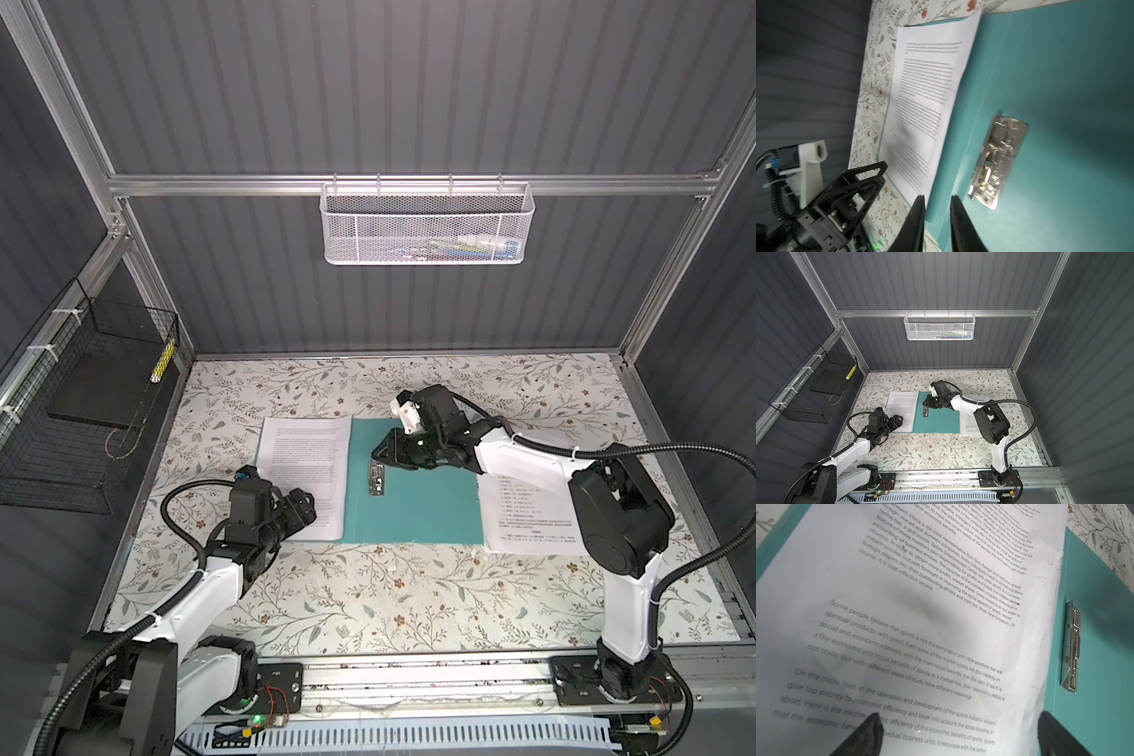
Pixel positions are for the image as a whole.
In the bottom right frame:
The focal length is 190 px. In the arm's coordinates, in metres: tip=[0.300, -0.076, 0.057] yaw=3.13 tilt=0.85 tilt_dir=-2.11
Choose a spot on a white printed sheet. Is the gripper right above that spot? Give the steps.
White printed sheet: pixel (893, 592)
Spot straight below the gripper: (925, 708)
Error right in the picture: about -0.028 m
Error up in the picture: about 0.073 m
Picture right, in the arm's axes = (cos(yaw), sin(yaw)) = (cos(3.13), sin(3.13)) = (-1.000, 0.012)
Picture up, in the arm's axes = (-sin(yaw), cos(yaw)) = (-0.012, -1.000)
Move = error right * picture right + error up * picture up = -0.028 * (-1.000, 0.012) + 0.073 * (-0.012, -1.000) = (0.027, -0.073) m
New position = tip + move = (0.300, -0.076) + (0.027, -0.073) = (0.327, -0.149) m
Length of the move = sqrt(0.027^2 + (-0.073)^2) = 0.078 m
Lined up (within 0.02 m)? 0.078 >= 0.02, so no
